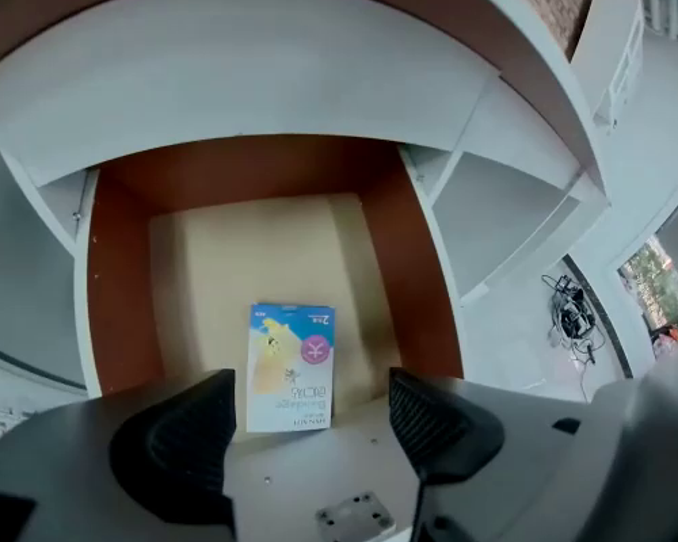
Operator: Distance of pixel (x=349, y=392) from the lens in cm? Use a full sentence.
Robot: Pixel (x=349, y=392) has a depth from the camera of 22.4 cm.
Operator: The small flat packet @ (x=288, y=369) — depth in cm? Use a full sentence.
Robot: Measured from the camera, the small flat packet @ (x=288, y=369) is 18.7 cm away.
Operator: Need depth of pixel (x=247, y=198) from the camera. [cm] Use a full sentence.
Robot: The depth at pixel (x=247, y=198) is 23.7 cm.
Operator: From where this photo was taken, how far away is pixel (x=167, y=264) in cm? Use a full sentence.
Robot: Measured from the camera, pixel (x=167, y=264) is 19.8 cm away.
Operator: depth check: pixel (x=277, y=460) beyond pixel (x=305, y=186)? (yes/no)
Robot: No
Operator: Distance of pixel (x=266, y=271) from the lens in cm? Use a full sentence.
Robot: In camera coordinates, pixel (x=266, y=271) has a depth of 23.5 cm.
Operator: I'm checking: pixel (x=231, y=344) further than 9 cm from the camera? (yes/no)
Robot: Yes
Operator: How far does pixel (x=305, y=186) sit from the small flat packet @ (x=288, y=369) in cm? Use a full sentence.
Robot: distance from the small flat packet @ (x=288, y=369) to pixel (x=305, y=186) is roughly 21.3 cm
